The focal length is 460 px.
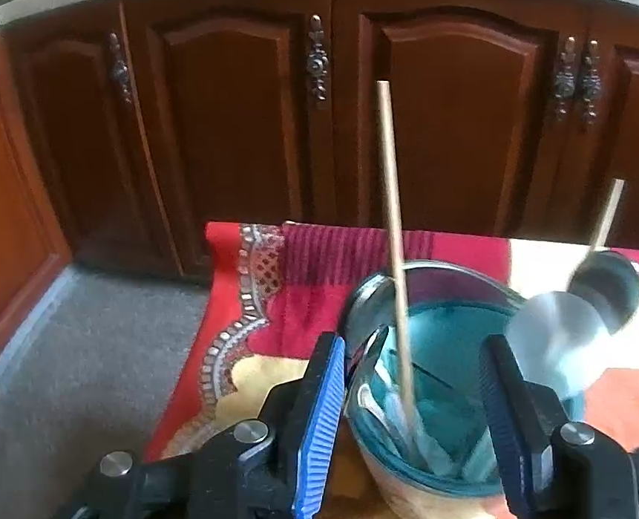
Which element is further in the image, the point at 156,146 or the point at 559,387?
the point at 156,146

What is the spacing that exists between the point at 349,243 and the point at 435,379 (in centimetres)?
18.2

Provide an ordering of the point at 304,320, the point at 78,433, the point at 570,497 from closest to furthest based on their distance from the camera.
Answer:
1. the point at 570,497
2. the point at 304,320
3. the point at 78,433

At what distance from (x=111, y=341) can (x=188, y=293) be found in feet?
0.769

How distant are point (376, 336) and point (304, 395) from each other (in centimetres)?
11.0

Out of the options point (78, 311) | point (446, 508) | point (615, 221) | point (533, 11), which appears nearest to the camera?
point (446, 508)

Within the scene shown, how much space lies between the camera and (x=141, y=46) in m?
0.728

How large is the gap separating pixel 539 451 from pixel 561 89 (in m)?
0.697

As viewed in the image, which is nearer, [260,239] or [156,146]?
[260,239]

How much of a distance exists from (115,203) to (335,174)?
0.515 m

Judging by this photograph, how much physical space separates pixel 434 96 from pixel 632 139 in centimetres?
34.8

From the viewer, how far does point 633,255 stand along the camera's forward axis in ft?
1.118

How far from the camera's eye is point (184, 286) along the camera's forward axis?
114.8cm

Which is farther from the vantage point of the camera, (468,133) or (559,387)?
(468,133)

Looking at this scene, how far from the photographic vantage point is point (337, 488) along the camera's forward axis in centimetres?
27.5

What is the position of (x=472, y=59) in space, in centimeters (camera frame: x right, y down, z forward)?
(22.2, -30.5, 62.1)

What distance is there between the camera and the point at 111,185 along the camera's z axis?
0.927 meters

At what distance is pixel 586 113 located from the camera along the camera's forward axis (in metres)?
0.616

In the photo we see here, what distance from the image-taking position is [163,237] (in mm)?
986

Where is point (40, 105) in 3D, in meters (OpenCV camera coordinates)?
(-0.637, -0.322, 0.844)

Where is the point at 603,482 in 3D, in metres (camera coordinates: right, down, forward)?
(0.043, 0.037, 0.057)

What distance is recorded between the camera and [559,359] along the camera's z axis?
0.192 metres

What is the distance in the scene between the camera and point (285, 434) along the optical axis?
83 mm
